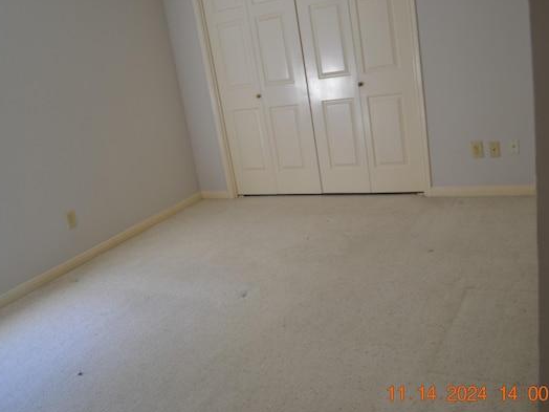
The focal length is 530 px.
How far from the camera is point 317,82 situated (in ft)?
13.0

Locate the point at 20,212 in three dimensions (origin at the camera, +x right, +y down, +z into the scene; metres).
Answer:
(-1.47, 0.04, 3.05)

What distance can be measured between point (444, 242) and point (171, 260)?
1.62m

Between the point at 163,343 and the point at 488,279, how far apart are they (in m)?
1.46

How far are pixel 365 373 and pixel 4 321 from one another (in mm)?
1929

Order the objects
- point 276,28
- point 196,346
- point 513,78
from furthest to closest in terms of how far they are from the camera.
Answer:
point 276,28 → point 513,78 → point 196,346

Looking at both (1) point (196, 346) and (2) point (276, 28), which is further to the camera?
(2) point (276, 28)

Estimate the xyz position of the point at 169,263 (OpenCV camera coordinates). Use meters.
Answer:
(-0.64, 0.35, 3.21)

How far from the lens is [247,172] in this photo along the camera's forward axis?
450cm

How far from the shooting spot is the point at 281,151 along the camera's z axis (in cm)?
429

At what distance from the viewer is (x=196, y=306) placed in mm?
2543

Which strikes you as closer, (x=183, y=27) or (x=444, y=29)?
(x=444, y=29)

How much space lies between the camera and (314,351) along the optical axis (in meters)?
2.00

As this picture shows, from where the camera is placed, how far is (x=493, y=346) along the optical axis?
1849mm

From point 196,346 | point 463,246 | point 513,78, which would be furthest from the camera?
point 513,78

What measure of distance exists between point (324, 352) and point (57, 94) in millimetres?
2410

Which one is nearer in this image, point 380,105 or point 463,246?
point 463,246

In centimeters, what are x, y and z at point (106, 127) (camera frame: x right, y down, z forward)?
(-118, -55, 371)

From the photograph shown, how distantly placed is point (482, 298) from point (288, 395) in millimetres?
968

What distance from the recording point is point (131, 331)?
7.84 feet

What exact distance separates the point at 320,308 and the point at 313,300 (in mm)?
95

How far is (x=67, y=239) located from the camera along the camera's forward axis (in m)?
3.35

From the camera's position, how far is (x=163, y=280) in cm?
295
